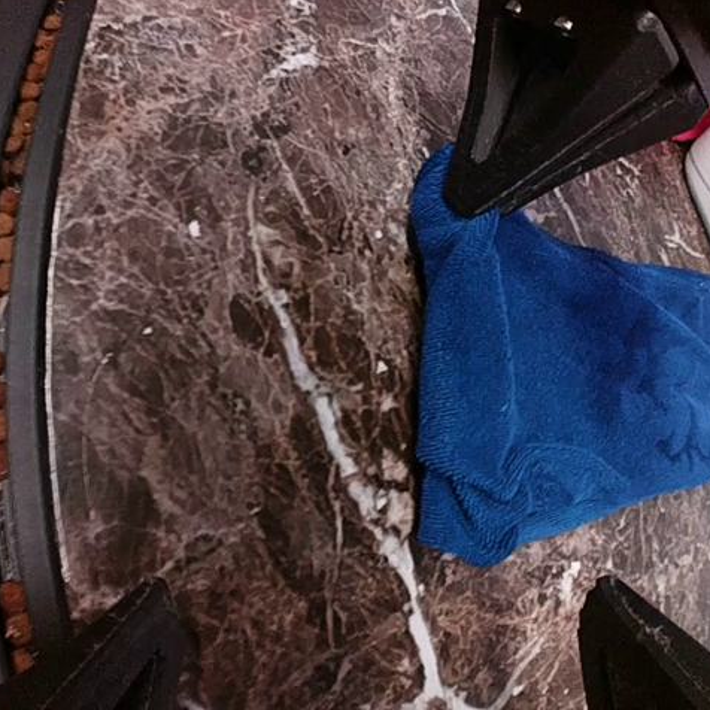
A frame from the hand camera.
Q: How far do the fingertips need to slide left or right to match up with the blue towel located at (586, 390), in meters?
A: Close to 0.081 m right.
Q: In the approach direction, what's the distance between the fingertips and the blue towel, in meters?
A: The blue towel: 0.104 m.
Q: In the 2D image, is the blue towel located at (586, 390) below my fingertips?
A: No.
